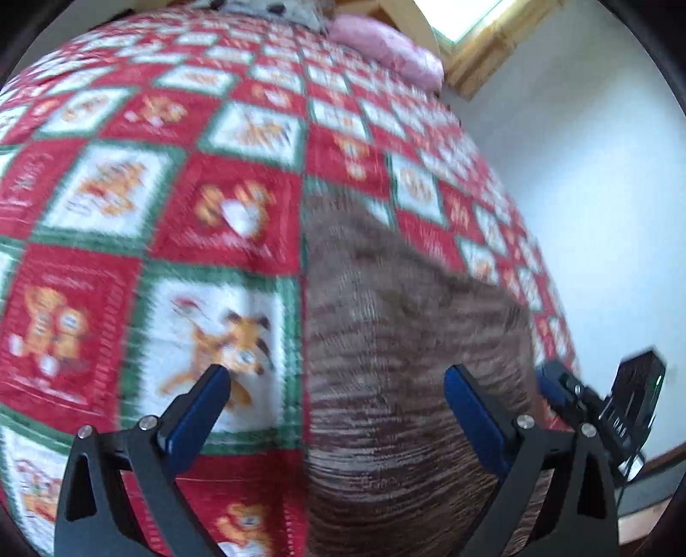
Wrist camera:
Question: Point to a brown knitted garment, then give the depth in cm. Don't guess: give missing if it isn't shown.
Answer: <399, 369>, 11.8 cm

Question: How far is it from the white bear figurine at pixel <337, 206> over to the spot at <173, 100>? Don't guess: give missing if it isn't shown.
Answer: missing

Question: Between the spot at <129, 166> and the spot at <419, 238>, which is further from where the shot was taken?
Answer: the spot at <419, 238>

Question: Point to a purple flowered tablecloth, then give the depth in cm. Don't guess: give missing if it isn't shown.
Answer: missing

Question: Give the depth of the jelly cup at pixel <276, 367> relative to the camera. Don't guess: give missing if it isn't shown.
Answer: missing

